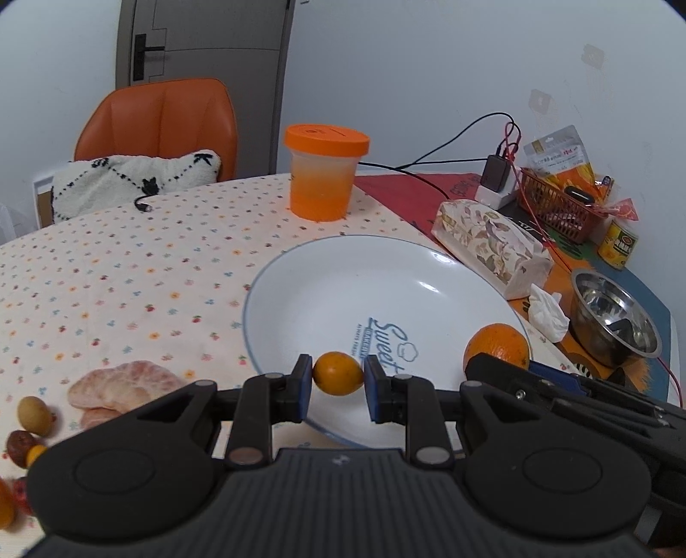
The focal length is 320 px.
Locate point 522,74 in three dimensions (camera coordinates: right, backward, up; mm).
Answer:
(448, -561, 523)

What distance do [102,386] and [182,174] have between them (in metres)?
0.623

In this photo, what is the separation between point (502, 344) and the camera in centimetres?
15.0

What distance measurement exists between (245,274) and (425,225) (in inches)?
10.00

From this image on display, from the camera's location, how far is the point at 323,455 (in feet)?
0.197

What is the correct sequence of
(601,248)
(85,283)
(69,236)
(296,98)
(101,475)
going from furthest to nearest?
1. (296,98)
2. (601,248)
3. (69,236)
4. (85,283)
5. (101,475)

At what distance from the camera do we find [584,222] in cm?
46.8

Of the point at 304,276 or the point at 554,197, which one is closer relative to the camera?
the point at 304,276

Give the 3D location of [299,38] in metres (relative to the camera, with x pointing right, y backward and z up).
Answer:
(-0.202, -1.208, 1.217)

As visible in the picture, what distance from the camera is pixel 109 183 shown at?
565 millimetres

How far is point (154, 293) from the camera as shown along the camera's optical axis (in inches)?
9.48

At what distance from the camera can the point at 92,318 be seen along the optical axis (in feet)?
0.671

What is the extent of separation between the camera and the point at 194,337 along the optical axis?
21.3 cm

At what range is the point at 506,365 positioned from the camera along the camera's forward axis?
0.123 metres

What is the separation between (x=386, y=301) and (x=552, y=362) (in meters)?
0.163

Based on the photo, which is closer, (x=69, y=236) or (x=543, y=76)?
(x=69, y=236)

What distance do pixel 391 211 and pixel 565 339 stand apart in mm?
272

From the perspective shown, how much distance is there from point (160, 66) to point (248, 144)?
2.174ft

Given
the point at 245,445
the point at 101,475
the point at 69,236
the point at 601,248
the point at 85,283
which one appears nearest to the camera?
the point at 101,475

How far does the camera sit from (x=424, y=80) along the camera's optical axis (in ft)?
2.646

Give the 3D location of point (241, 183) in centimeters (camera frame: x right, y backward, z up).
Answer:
(-14.8, -44.7, 15.5)

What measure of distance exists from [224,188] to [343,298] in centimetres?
28.7

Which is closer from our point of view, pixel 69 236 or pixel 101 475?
pixel 101 475
